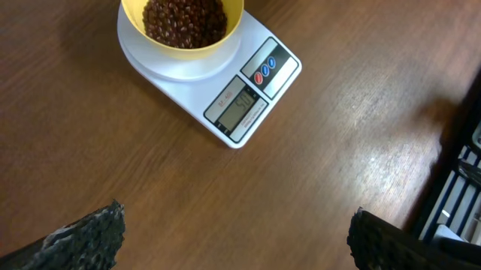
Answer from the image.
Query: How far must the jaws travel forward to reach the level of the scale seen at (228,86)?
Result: Looks like 224 millimetres.
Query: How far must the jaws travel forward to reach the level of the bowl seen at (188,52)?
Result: Looks like 181 millimetres.
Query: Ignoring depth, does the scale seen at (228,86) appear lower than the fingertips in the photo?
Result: No.
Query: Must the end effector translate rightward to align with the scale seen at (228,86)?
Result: No.
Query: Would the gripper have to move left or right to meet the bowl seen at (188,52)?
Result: Left, as far as I can tell.
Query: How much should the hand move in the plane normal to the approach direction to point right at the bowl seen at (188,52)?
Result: Go 52 millimetres left and 39 millimetres up.
